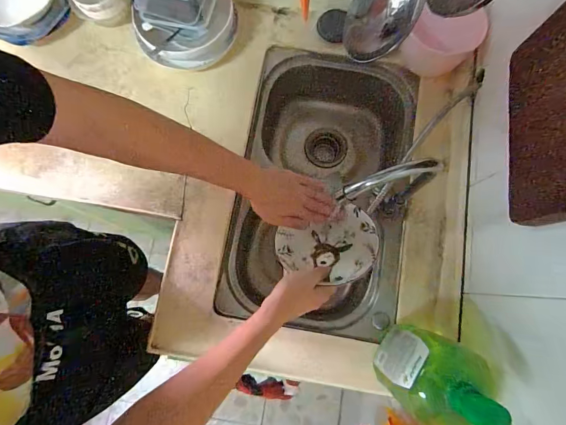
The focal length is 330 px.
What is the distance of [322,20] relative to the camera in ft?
2.471

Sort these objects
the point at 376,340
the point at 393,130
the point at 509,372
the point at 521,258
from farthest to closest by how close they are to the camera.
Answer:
the point at 393,130, the point at 376,340, the point at 521,258, the point at 509,372

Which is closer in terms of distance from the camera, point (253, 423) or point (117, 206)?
point (117, 206)

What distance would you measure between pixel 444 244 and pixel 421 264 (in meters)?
0.062

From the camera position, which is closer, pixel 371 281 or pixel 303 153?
pixel 371 281

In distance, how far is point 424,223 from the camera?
68.4 cm

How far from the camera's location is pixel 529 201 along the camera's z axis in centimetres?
44.7

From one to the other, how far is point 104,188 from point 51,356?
36.6 cm

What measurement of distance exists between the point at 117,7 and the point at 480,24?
0.732 m

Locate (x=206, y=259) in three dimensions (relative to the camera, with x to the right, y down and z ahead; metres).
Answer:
(-0.155, 0.094, 0.672)

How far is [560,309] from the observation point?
0.469 metres

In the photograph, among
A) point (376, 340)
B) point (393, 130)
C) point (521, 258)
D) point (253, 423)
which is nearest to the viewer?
point (521, 258)

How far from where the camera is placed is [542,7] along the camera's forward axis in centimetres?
56.9

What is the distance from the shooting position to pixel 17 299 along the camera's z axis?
31.9 cm

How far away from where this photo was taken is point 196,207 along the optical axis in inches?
27.31

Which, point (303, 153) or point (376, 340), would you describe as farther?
point (303, 153)

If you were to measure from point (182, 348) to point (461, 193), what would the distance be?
2.055ft

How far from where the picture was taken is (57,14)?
73.1cm

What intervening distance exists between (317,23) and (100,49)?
489mm

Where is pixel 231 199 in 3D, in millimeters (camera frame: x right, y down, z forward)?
(-110, -27, 706)

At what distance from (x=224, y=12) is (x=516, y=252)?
710mm

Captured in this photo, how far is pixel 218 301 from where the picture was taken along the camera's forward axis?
0.655 m

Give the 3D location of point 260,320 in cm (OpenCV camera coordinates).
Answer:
(-3.1, 14.8, 46.0)
